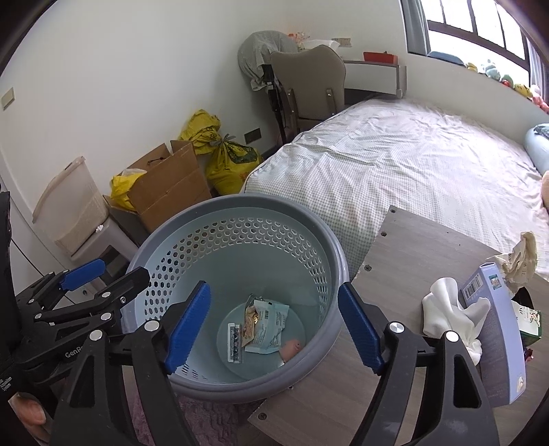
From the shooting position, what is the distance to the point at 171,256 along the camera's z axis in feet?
0.96

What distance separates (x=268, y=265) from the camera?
0.36m

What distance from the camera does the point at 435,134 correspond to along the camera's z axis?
2.098ft

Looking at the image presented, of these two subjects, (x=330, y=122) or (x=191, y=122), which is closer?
(x=330, y=122)

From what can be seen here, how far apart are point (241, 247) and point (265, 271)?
0.215 ft

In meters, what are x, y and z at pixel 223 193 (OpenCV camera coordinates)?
(-0.330, -0.235, 1.327)

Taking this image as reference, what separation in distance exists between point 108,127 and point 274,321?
1.19 meters

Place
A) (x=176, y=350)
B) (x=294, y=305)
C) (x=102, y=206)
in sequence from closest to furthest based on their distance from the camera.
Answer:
(x=176, y=350) → (x=294, y=305) → (x=102, y=206)

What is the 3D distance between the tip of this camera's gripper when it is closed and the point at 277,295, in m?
0.30

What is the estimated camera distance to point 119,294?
0.11m

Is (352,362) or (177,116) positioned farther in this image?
(177,116)

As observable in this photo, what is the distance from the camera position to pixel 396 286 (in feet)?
0.62

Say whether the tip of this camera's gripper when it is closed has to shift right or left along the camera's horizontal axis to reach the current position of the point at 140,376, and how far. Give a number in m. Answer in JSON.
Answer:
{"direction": "left", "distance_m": 0.044}

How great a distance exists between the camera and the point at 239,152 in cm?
122.9

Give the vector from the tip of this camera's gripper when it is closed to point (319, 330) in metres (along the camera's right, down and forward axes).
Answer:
(0.035, 0.045, 0.025)

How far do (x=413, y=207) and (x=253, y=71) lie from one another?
1.33m

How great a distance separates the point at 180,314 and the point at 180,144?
1.12 metres

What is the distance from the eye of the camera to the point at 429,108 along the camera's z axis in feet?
3.02

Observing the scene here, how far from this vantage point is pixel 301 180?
0.50 m

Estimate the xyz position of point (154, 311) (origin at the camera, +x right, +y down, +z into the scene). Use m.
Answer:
(-0.164, 0.112, 0.240)

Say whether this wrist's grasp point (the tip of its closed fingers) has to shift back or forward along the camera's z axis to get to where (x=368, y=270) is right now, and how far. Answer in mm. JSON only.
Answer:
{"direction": "forward", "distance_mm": 83}

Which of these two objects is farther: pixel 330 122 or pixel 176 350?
pixel 330 122

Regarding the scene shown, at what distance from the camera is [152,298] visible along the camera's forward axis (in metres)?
0.24

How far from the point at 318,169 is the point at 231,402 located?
524 mm

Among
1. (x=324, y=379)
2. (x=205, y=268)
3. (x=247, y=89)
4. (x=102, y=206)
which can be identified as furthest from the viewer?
(x=247, y=89)

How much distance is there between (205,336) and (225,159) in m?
1.08

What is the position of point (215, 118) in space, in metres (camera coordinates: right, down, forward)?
(-0.376, -0.708, 1.170)
